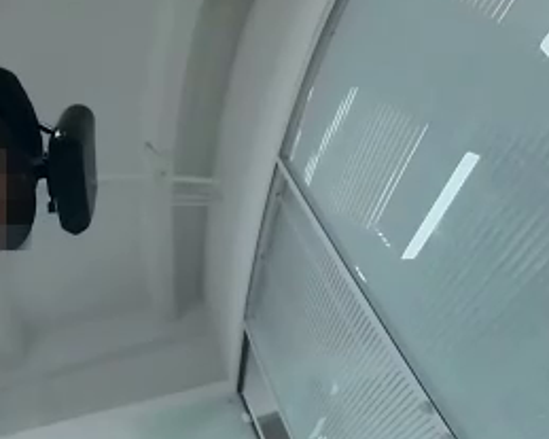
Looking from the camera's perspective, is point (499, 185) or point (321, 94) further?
point (321, 94)

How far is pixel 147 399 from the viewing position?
2486 millimetres

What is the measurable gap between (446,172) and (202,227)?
2537 mm

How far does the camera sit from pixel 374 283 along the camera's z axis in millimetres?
841

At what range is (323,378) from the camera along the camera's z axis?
111.2cm

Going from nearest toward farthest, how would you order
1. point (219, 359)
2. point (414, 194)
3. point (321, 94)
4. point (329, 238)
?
1. point (414, 194)
2. point (329, 238)
3. point (321, 94)
4. point (219, 359)

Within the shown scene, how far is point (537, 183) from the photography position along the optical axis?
435 millimetres

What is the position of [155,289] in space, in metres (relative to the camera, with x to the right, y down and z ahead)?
(-1.060, 0.556, 2.996)

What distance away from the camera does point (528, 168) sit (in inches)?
17.84

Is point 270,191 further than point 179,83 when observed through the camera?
No

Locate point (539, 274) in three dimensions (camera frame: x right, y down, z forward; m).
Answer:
(0.431, 0.067, 0.410)

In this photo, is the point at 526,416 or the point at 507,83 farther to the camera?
the point at 507,83

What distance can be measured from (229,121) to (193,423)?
2.116 m

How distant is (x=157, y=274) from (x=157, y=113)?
4.302ft

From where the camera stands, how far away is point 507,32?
514 millimetres

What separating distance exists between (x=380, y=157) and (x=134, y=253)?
8.240ft

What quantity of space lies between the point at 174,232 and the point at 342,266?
7.141ft

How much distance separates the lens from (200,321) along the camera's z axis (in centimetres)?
316.0

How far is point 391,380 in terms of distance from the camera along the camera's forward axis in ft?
2.440

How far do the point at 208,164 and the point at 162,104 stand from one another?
627 millimetres

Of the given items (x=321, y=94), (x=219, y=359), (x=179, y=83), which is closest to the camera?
(x=321, y=94)

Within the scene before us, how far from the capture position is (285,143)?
1.435 m

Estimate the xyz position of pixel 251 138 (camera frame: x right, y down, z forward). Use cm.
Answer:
(-12.8, -41.0, 181.7)
